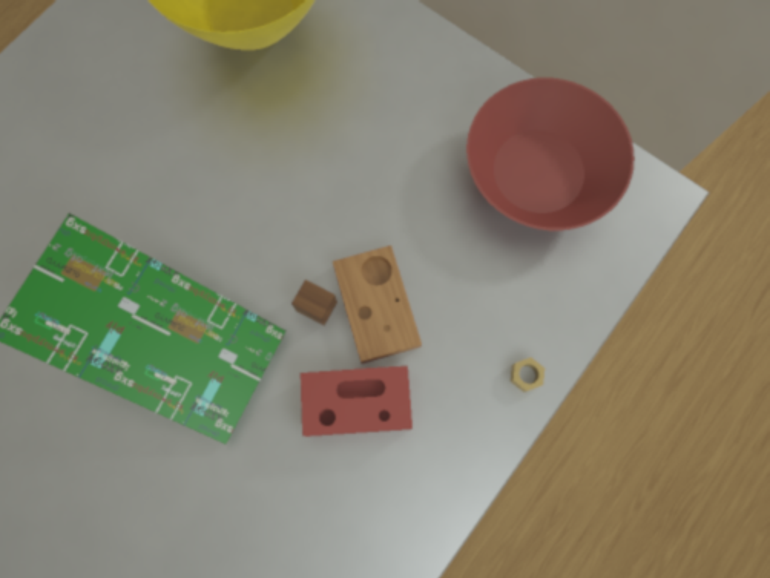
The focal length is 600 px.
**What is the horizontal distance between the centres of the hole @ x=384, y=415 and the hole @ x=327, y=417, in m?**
Roughly 0.046 m.

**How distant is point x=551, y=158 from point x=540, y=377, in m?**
Roughly 0.209 m.

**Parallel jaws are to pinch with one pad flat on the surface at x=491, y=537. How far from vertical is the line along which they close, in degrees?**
Roughly 0°.

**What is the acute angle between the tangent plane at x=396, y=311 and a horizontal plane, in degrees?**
Roughly 0°.

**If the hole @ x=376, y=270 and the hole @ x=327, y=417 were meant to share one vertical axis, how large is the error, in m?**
Roughly 0.134 m.

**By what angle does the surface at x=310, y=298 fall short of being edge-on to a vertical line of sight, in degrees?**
Roughly 90°.

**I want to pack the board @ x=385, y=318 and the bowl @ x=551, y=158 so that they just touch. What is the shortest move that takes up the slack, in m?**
Roughly 0.090 m.

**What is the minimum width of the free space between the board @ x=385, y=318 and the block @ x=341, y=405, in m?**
Roughly 0.008 m.

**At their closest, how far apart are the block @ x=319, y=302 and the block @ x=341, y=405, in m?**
Roughly 0.044 m.

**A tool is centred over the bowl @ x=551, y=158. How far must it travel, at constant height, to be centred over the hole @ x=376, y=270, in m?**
Roughly 0.183 m.

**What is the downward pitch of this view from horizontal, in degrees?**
Roughly 76°.

